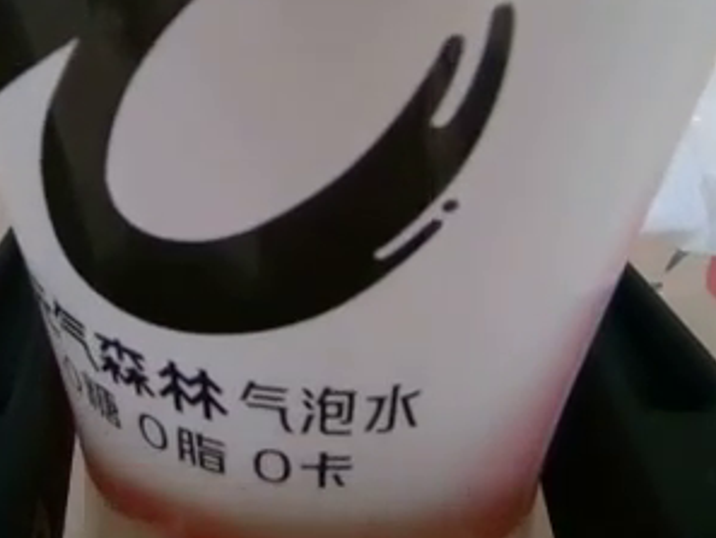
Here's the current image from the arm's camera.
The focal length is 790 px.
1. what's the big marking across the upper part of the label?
a thick curved black brushstroke
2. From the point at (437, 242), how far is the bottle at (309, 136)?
1.4 centimeters
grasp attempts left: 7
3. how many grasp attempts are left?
7 attempts
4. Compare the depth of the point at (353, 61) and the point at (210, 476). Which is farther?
The point at (210, 476)
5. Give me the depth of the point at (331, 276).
6.4 centimeters
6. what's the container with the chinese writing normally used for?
it's used to hold sparkling water for drinking.
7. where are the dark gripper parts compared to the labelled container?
on its left and right sides
